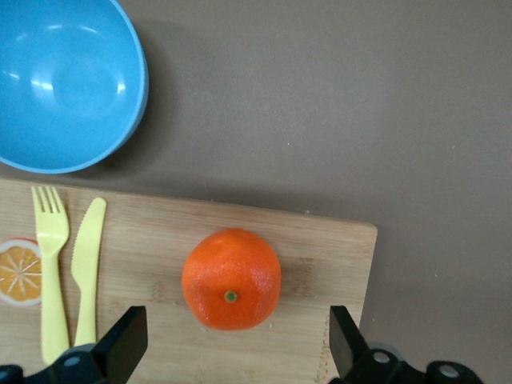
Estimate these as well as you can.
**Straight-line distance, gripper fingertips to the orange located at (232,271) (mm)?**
Approx. 47 millimetres

